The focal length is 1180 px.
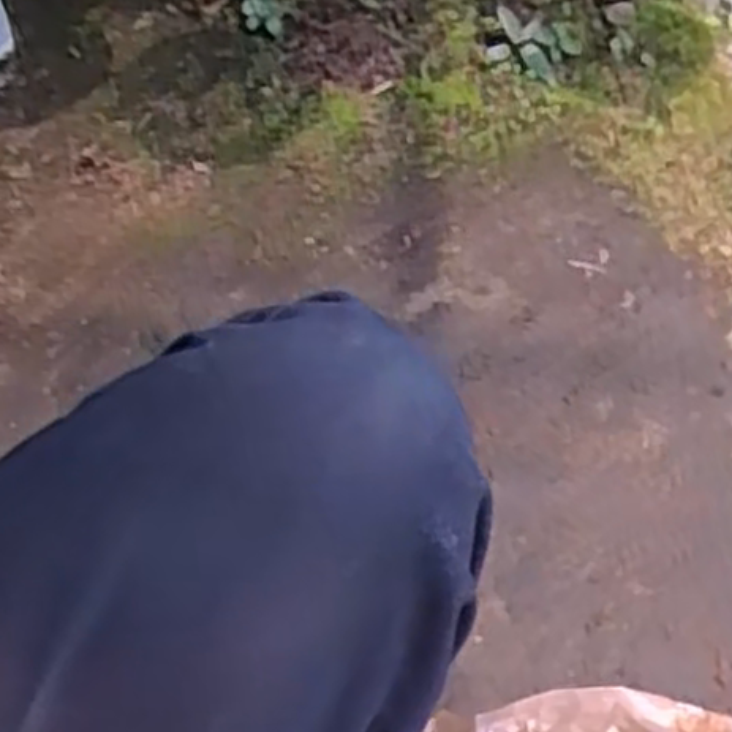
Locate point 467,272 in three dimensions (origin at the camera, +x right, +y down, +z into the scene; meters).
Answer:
(0.087, -0.080, 1.044)

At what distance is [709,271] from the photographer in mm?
1094

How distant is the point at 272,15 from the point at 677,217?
0.432 metres

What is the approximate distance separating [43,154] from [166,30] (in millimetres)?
181

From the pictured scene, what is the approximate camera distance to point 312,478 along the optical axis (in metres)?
0.372

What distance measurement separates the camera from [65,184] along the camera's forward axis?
106.2cm

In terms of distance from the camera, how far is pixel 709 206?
1158 mm

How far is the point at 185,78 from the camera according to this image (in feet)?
3.726

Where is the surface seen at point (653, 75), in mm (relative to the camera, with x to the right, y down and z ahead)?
(284, -285, 1211)

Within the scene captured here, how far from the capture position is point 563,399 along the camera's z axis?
0.995 m

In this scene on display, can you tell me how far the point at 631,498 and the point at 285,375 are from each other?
0.615 meters

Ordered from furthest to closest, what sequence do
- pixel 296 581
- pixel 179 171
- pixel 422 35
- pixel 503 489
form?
pixel 422 35
pixel 179 171
pixel 503 489
pixel 296 581

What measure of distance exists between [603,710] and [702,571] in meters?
0.186

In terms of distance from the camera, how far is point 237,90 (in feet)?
3.720

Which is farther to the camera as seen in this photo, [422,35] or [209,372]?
[422,35]

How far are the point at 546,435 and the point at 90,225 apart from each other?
0.432 metres

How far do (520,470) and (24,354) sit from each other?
0.410 meters

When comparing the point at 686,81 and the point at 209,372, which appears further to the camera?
the point at 686,81

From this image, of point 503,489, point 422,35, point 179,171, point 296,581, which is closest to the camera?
point 296,581

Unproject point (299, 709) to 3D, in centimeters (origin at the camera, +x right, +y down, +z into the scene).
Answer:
(-2.1, 11.1, 37.3)

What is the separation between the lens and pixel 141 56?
3.739ft

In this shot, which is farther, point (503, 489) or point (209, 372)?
point (503, 489)

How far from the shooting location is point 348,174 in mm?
1100
